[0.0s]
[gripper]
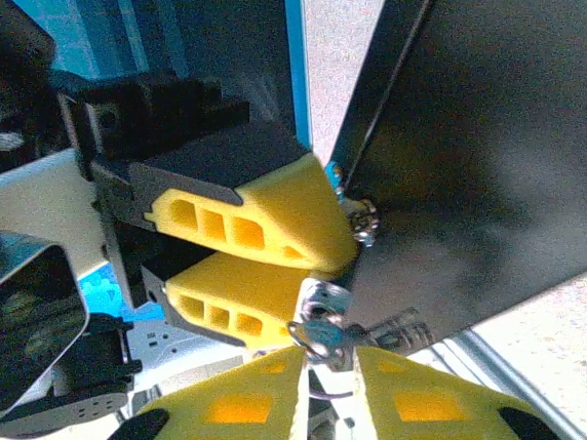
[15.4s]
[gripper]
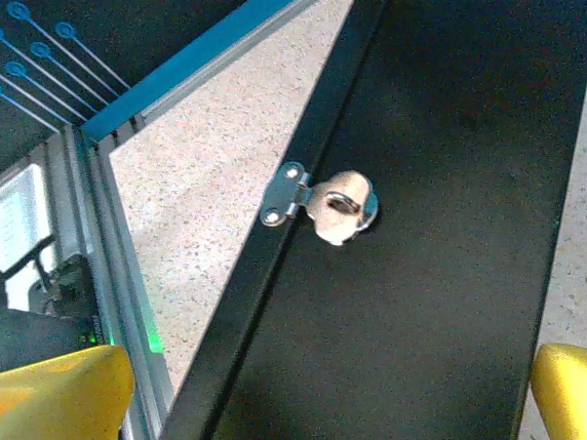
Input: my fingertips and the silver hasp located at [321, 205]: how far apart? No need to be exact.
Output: About 0.05 meters
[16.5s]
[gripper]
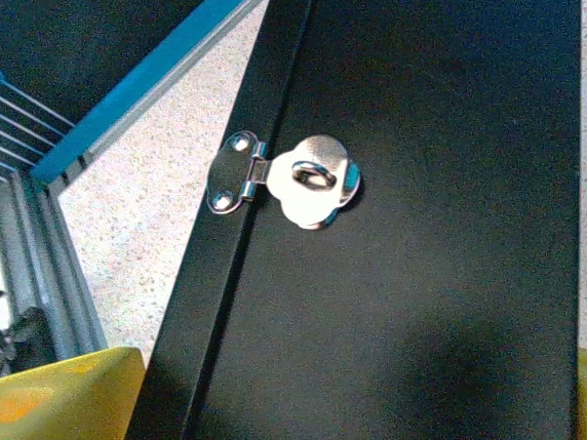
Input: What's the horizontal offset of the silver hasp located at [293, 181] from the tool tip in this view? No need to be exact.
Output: 0.01 meters to the left
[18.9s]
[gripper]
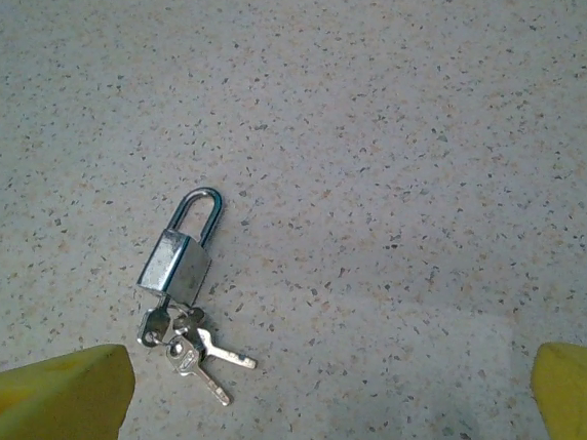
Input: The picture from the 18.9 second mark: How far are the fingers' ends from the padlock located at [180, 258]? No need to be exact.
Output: About 0.10 meters
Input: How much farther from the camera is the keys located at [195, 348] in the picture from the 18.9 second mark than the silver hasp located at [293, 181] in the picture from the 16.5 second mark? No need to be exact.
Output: 0.08 meters
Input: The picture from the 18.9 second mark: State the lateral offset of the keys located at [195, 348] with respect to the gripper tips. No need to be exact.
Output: 0.06 meters to the left
